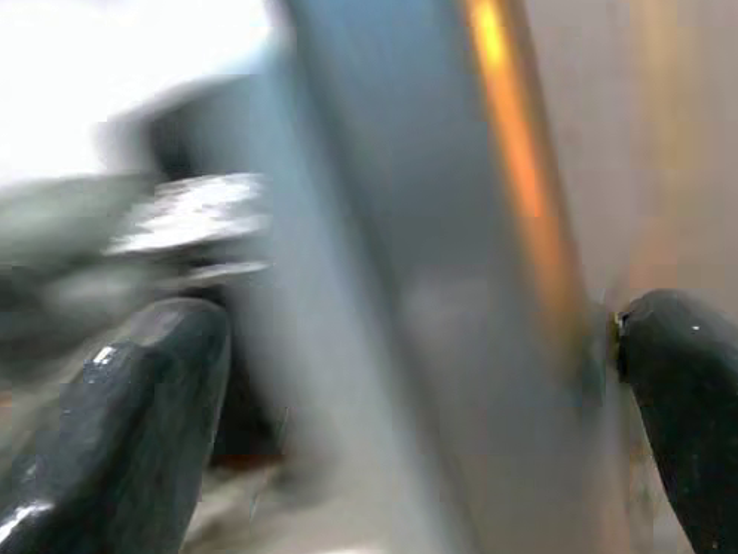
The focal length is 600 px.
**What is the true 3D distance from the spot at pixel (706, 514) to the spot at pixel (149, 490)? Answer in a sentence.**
The real-world distance between the spot at pixel (706, 514) and the spot at pixel (149, 490) is approximately 69 mm.

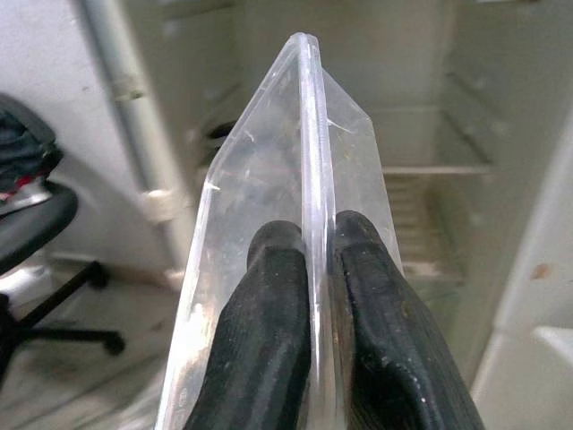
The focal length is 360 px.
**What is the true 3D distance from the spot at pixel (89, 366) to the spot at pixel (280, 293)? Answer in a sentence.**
The real-world distance between the spot at pixel (89, 366) and the spot at pixel (280, 293) is approximately 1112 mm.

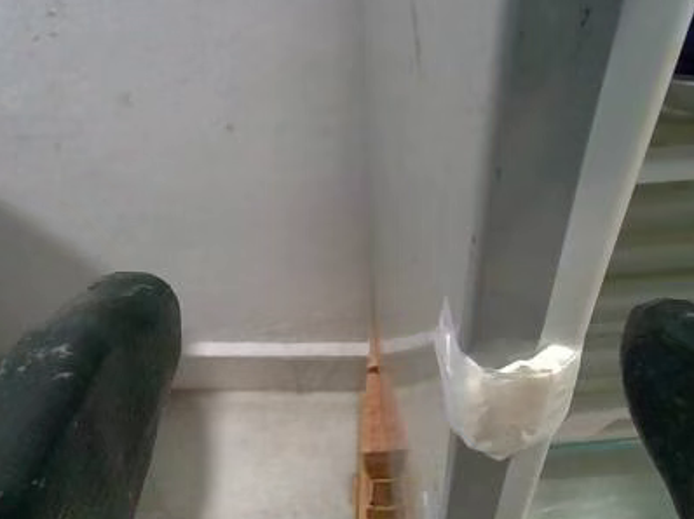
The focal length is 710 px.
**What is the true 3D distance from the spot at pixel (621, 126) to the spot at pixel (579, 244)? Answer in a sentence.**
The real-world distance between the spot at pixel (621, 126) and the spot at pixel (579, 244) is approximately 29 mm.

